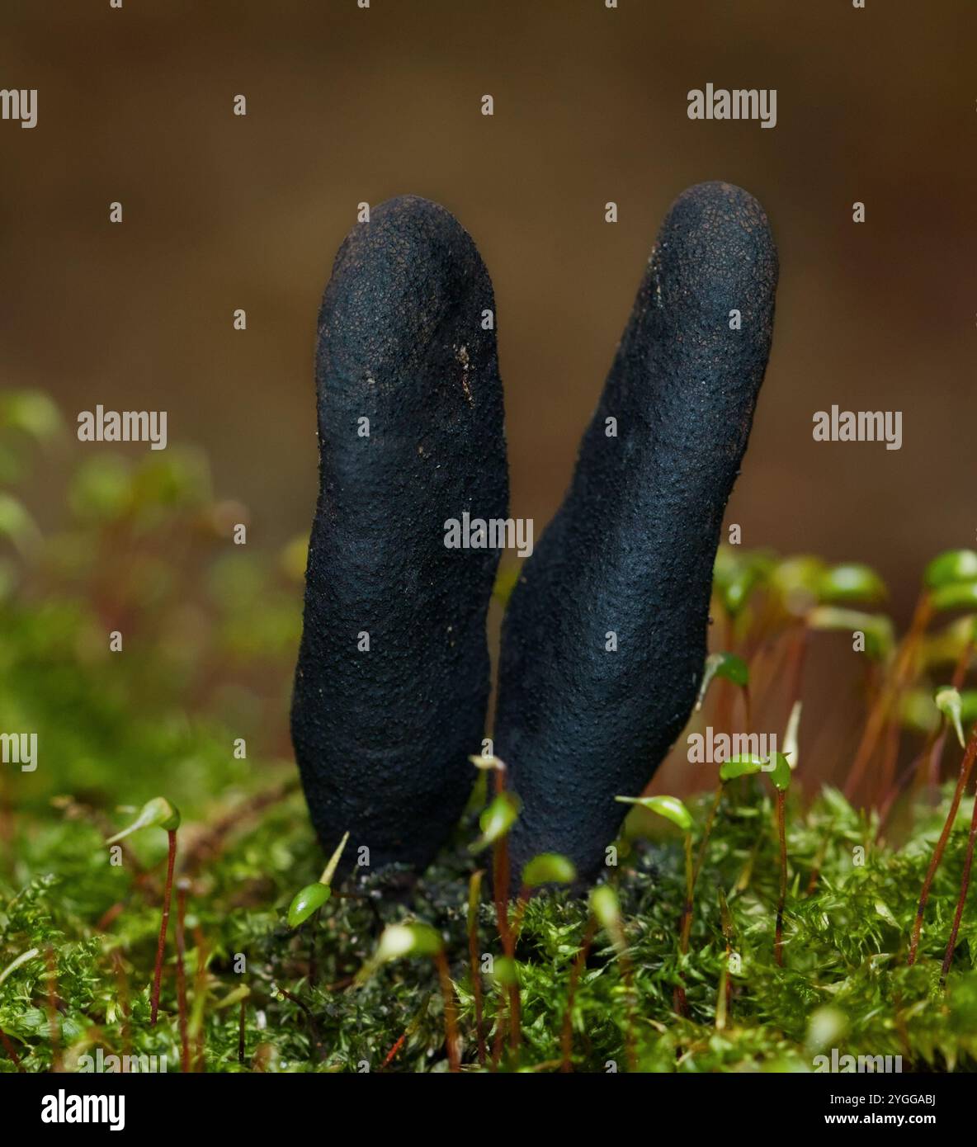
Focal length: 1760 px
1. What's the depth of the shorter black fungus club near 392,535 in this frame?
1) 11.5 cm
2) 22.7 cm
1
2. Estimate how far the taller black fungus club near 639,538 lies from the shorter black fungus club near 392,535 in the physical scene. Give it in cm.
1.6 cm
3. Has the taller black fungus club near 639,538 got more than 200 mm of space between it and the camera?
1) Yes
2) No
2
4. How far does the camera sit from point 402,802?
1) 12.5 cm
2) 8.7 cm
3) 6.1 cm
1
